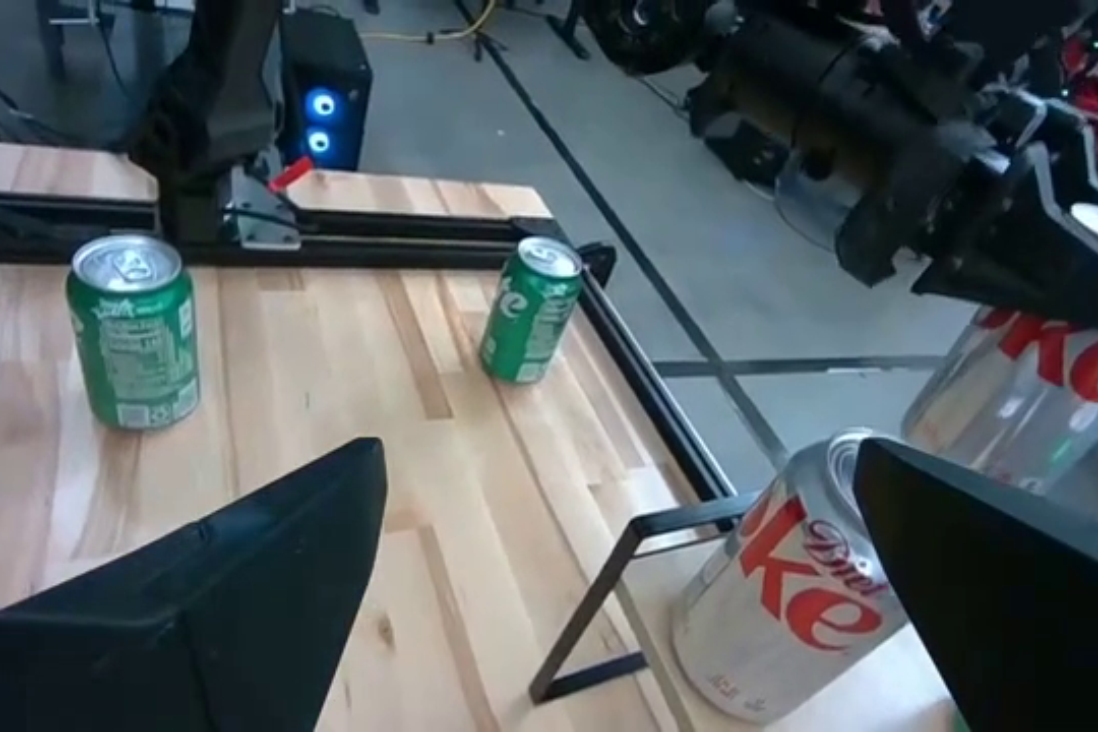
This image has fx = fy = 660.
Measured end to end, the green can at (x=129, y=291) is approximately 124mm.
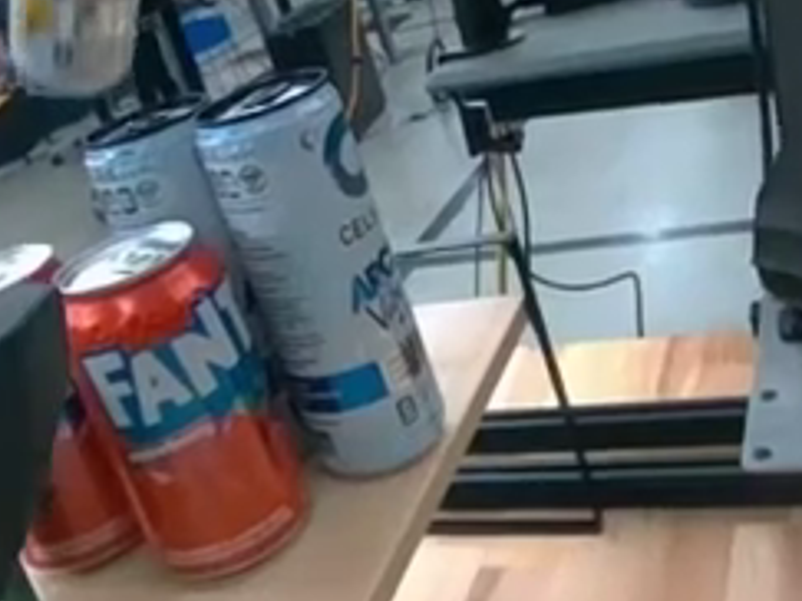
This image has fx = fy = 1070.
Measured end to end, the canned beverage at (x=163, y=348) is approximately 128mm.
